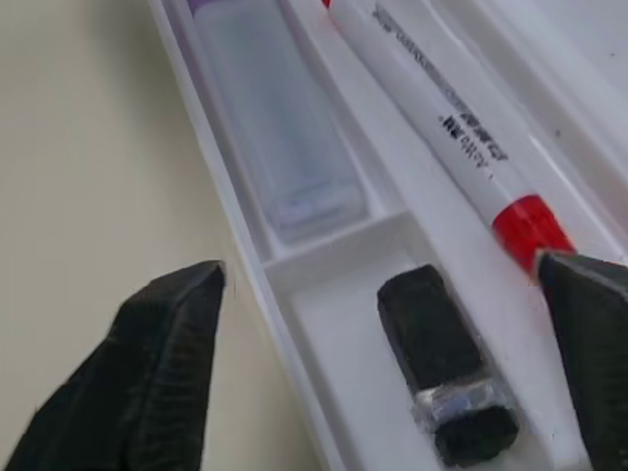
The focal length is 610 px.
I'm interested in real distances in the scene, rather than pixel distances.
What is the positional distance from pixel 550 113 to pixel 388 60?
0.164 feet

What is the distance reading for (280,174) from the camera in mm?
170

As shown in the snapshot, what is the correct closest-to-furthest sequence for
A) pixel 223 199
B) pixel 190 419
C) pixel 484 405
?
pixel 190 419 < pixel 484 405 < pixel 223 199

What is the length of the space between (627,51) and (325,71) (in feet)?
0.282

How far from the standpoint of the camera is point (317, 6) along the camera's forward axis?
20.5 cm

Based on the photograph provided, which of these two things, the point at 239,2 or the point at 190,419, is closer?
the point at 190,419

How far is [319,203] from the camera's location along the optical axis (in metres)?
0.166

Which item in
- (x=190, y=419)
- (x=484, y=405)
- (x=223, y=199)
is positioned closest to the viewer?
(x=190, y=419)

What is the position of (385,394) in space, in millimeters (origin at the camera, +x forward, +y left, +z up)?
(139, -17, -36)

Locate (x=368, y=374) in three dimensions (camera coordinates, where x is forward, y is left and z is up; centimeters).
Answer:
(14.2, -1.3, -3.3)

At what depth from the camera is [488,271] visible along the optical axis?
153 millimetres

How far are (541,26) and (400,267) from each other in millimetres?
81

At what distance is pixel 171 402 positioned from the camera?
7.3 cm

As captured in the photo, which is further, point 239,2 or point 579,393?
point 239,2

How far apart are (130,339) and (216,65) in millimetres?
133

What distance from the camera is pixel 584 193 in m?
0.159

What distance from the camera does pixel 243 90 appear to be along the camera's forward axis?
18.3cm

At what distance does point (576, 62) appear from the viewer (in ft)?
0.531

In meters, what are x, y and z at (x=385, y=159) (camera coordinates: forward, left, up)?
(0.172, -0.021, 0.022)

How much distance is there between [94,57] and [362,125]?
99 mm

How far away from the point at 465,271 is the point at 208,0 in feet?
0.399

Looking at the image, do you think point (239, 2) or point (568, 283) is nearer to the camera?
point (568, 283)

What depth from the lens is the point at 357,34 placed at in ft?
0.623
